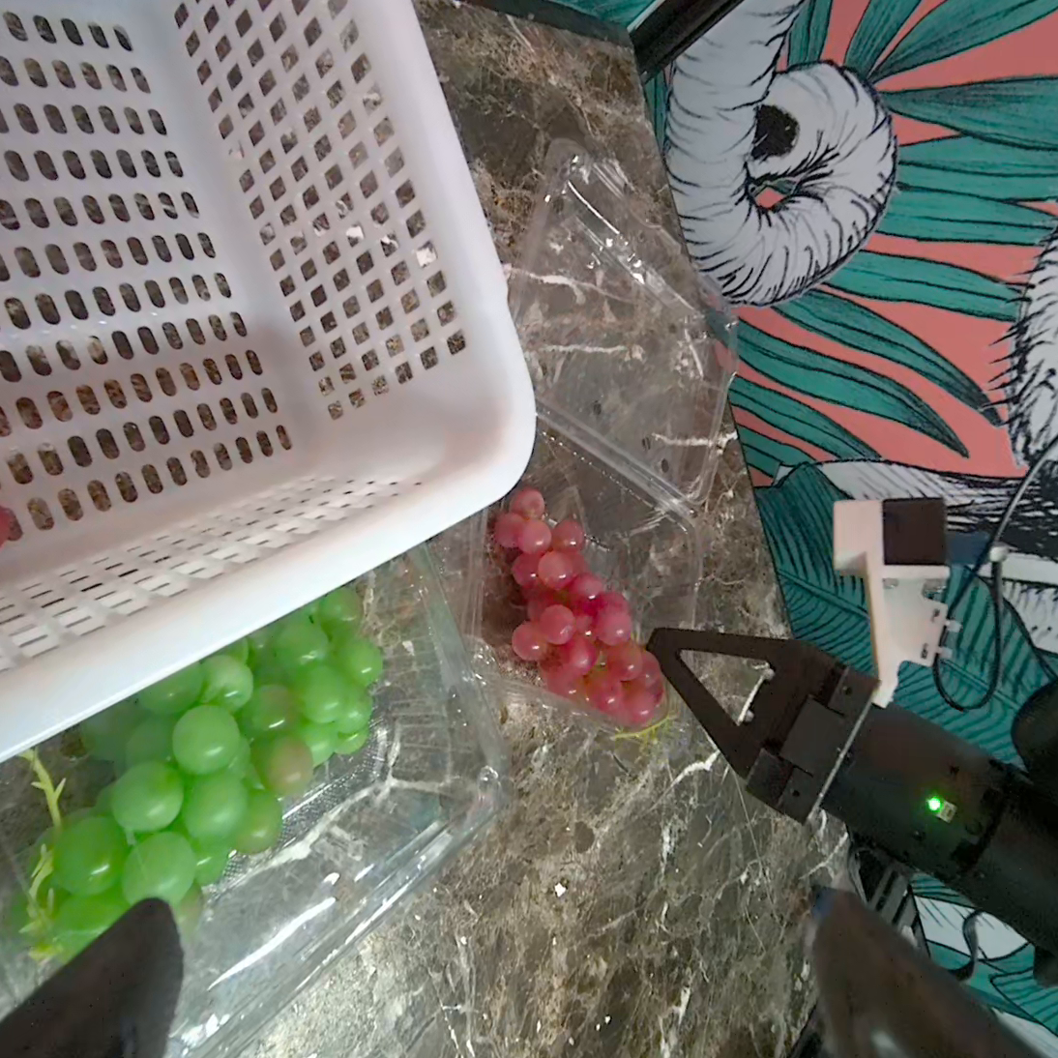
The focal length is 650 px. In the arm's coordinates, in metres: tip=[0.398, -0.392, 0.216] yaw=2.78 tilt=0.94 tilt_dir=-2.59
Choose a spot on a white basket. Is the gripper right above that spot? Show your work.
White basket: at (383, 520)
Spot straight below the gripper: (214, 828)
Error right in the image: about 0.030 m
Error up in the image: about 0.083 m
Image right, in the arm's axes = (cos(yaw), sin(yaw)) = (cos(2.78), sin(2.78)) = (-0.935, 0.354)
Image up, in the arm's axes = (-sin(yaw), cos(yaw)) = (-0.354, -0.935)
Move = error right * image right + error up * image up = 0.030 * (-0.935, 0.354) + 0.083 * (-0.354, -0.935) = (-0.057, -0.067) m
New position = tip + move = (0.398, -0.392) + (-0.057, -0.067) = (0.341, -0.459) m
Length of the move = sqrt((-0.057)^2 + (-0.067)^2) = 0.088 m
Lined up (within 0.02 m)? 0.088 >= 0.02, so no
